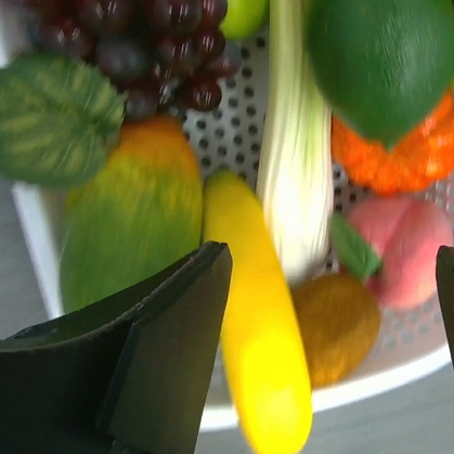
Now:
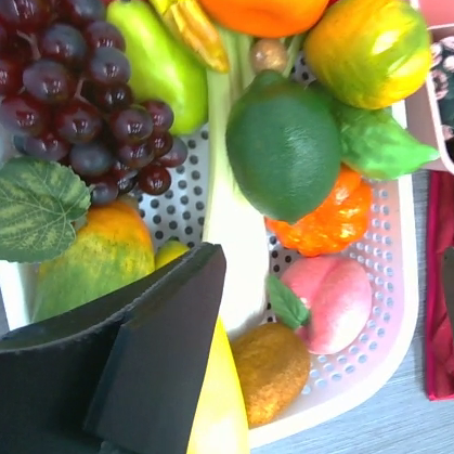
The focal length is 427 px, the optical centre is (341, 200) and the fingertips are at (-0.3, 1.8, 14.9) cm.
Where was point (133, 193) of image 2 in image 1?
[176, 109]
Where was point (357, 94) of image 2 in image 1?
out of view
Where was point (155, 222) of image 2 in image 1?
[202, 147]
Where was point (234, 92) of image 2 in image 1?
out of view
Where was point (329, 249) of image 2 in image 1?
[410, 187]
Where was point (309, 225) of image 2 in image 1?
[388, 156]
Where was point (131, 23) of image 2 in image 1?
out of view
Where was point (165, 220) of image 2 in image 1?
[213, 145]
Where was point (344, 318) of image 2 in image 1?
[421, 269]
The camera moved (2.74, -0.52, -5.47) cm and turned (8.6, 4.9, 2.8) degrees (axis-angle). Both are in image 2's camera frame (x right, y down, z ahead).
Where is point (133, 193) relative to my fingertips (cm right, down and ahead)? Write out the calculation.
Match in image 1: (176, 109)
Lens distortion: small
With the camera's turn undone = (176, 109) rotated by (-8.6, -4.9, -2.8) degrees = (133, 181)
Disparity in y = 181 - 193 = -12 px
Pixels from centre = 181 - 200 = -19 px
Depth = (focal length * move down - pixels from centre * move ahead) / disparity = (427 * (-0.52) - (-19) * (-5.47)) / (-12) = (-222.04 - 103.93) / (-12) = -325.97 / (-12) = 27.2 cm
Right of the camera = (x - centre x) * depth / focal length = (133 - 341) * 27.2 / 427 = -13.2 cm
Down from the camera = (y - centre y) * depth / focal length = (193 - 200) * 27.2 / 427 = -0.4 cm
Offset = (right, down, depth) - fingertips = (-13.2, -0.4, 27.2) - (-0.3, 1.8, 14.9) = (-12.9, -2.2, 12.3) cm
Is that point where the fingertips would close? no
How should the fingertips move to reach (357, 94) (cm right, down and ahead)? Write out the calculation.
Match in image 1: out of view, so can't triangulate
Depth by eye: about 23.2 cm
Right of the camera = (x - centre x) * depth / focal length = (357 - 341) * 23.2 / 427 = 0.9 cm
Down from the camera = (y - centre y) * depth / focal length = (94 - 200) * 23.2 / 427 = -5.8 cm
Offset = (right, down, depth) - fingertips = (0.9, -5.8, 23.2) - (-0.3, 1.8, 14.9) = (1.2, -7.6, 8.3) cm
Is that point where the fingertips would close? no
